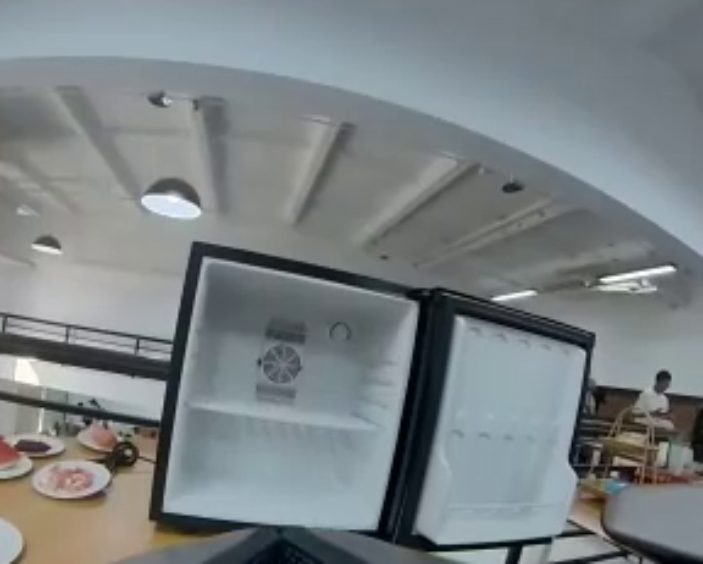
[request] What's the distance to point (25,179) from the camera position (meters)?
[reply] 3.72 m
[request] is the camera less than 0.8 m away from point (540,96)
[reply] No
[request] Which is closer: point (579,316), point (389,115)?
[reply] Point (389,115)
[request] farther from camera: point (369,284) or point (540,216)?
[reply] Point (540,216)
[request] If I drew a straight line from point (540,96) to point (540,216), how long would it be (meters)?
[reply] 3.07 m
[request] Looking at this photo, what's the depth of point (452,208) (meters)?
[reply] 4.79 m
